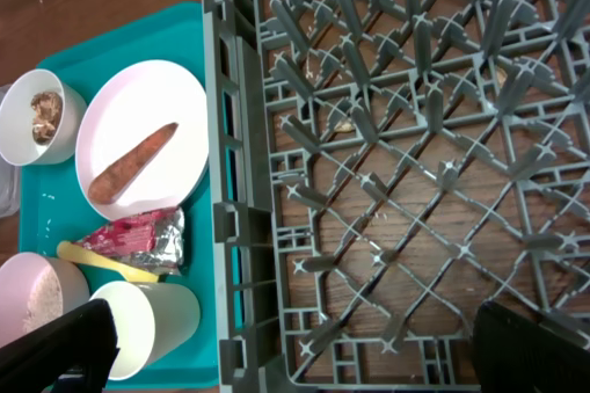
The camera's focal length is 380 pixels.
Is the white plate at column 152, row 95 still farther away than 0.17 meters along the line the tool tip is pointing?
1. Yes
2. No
1
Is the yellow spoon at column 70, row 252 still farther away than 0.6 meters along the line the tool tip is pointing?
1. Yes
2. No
2
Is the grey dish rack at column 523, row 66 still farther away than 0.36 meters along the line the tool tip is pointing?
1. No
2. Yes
1
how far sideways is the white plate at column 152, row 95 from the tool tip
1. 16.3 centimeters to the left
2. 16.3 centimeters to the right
1
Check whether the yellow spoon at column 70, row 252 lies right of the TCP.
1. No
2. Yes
1
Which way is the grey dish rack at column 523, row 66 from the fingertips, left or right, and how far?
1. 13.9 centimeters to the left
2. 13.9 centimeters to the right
2
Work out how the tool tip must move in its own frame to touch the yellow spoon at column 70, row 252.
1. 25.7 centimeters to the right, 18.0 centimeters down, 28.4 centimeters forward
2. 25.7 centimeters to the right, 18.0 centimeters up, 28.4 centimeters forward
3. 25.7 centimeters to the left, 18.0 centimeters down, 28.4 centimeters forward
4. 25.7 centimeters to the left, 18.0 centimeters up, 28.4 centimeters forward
3
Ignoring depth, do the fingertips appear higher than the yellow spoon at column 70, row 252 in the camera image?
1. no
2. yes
1
